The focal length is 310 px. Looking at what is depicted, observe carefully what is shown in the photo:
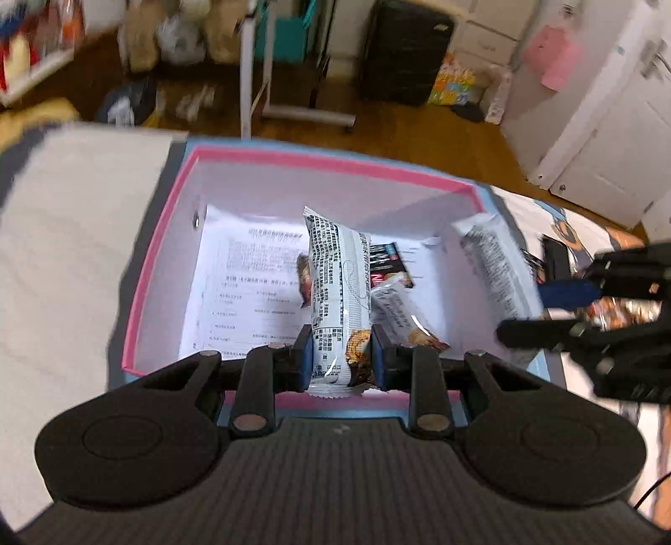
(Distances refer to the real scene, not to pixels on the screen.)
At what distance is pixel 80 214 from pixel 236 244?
0.232 metres

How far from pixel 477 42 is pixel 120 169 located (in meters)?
1.652

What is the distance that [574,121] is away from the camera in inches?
36.11

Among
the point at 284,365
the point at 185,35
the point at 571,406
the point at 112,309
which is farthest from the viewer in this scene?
the point at 185,35

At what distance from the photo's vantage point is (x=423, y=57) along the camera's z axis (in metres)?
1.111

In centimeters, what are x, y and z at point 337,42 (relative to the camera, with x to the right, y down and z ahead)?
(-0.7, -101.8, 120.8)

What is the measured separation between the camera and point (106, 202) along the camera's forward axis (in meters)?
0.318

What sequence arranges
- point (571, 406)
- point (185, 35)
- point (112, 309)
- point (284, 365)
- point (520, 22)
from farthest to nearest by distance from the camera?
point (520, 22) > point (185, 35) > point (112, 309) > point (284, 365) > point (571, 406)

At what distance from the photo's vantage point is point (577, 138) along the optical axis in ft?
3.196

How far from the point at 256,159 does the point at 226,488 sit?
25.8 centimetres

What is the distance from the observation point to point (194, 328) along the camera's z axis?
0.870 feet

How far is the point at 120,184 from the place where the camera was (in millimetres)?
337

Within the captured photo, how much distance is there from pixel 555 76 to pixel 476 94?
1.903ft

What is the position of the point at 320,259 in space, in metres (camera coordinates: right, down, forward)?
(-0.010, 0.000, 0.159)

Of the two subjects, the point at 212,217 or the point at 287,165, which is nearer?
the point at 287,165

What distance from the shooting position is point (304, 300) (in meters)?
0.303

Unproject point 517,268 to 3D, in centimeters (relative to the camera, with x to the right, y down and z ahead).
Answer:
(9.8, 0.5, 15.3)

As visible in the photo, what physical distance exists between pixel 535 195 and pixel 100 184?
151.8cm

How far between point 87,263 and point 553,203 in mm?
1635

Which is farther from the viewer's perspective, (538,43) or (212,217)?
(538,43)

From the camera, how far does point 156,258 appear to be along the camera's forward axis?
0.638 feet

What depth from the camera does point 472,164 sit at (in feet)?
4.006

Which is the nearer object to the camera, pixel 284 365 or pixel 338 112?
pixel 284 365
